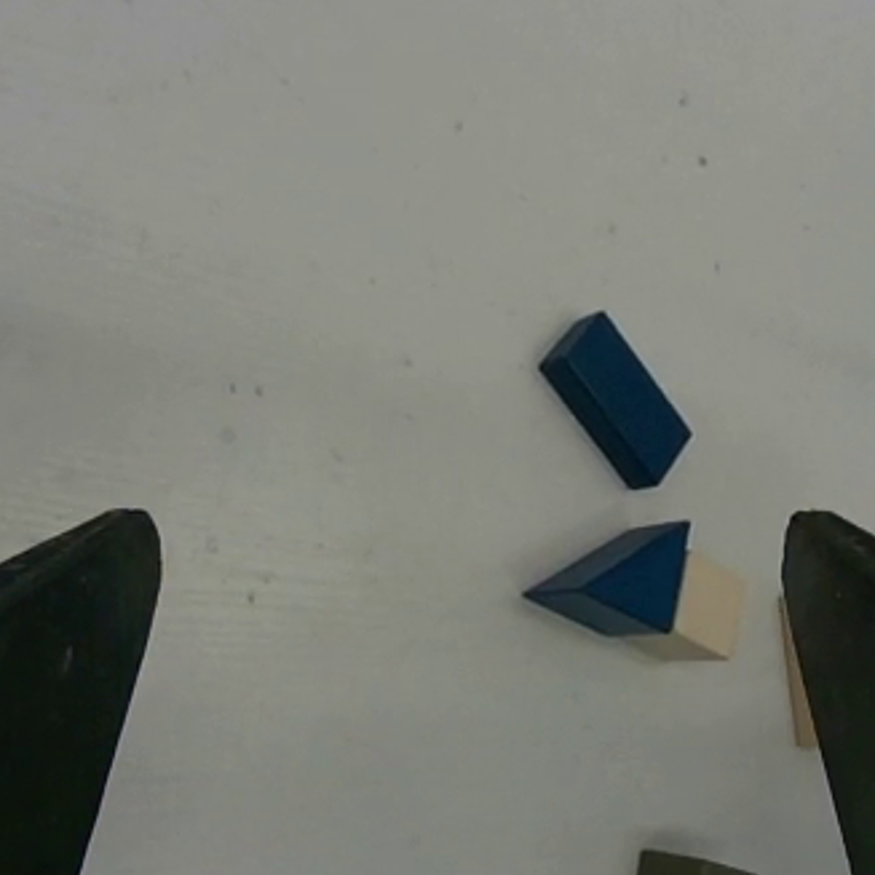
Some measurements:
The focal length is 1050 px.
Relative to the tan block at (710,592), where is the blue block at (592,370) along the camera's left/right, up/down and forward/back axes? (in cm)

4cm left, then 7cm up, then 1cm forward

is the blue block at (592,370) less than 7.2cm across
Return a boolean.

true

